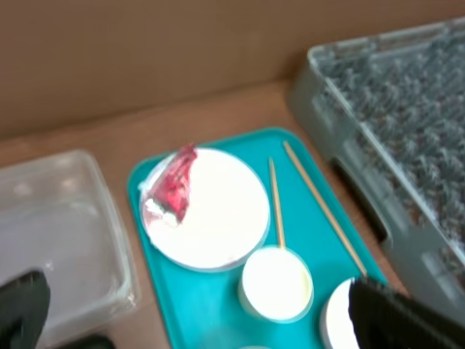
What is the full left/right, up/down, forward/back move of the jaws toward the teal tray @ (209, 323), in cm?
You'd move 1 centimetre to the right, 27 centimetres down and 21 centimetres forward.
